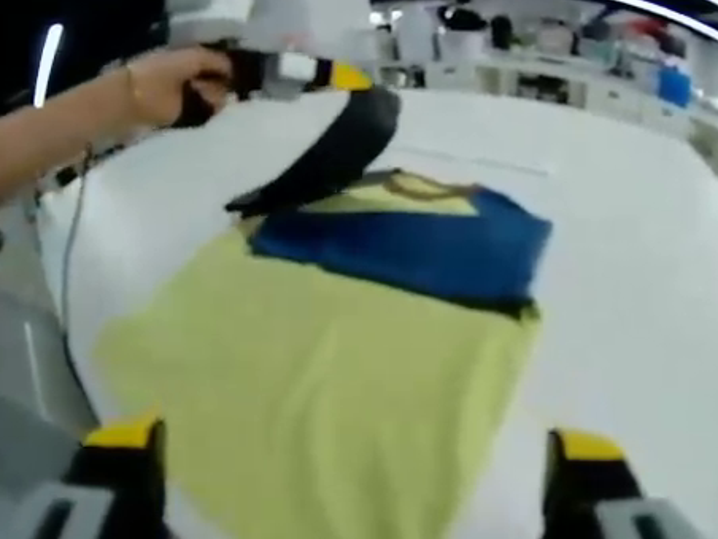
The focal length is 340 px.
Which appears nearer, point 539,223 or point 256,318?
point 256,318

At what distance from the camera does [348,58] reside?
2450 mm

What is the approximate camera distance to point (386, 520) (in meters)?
0.142

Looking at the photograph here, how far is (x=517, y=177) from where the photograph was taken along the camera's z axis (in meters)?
0.432

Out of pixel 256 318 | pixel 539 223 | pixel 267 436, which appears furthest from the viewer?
pixel 539 223

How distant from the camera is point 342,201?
41.9cm

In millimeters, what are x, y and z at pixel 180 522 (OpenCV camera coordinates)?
(-111, 159, 142)

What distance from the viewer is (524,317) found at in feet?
0.780

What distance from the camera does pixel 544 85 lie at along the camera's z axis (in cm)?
370.1

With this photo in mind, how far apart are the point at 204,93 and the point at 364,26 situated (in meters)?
3.322

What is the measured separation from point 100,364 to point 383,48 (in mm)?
2772

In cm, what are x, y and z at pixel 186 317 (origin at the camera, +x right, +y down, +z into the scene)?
(-16.7, 4.6, 29.2)

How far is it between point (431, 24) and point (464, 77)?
46.9 centimetres

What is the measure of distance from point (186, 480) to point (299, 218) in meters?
0.311

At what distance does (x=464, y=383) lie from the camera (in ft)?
0.668

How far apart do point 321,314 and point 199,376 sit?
114mm

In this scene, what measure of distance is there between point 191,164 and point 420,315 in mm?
717

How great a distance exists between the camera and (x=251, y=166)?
0.608 metres

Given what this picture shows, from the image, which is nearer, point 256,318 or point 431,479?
point 431,479

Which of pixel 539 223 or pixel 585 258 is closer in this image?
pixel 585 258

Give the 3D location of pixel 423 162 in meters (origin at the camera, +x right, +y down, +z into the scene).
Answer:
(0.102, -0.168, 0.503)

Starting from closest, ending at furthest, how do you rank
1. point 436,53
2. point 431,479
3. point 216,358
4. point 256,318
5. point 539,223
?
point 431,479, point 216,358, point 256,318, point 539,223, point 436,53

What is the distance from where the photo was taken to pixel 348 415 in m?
0.198
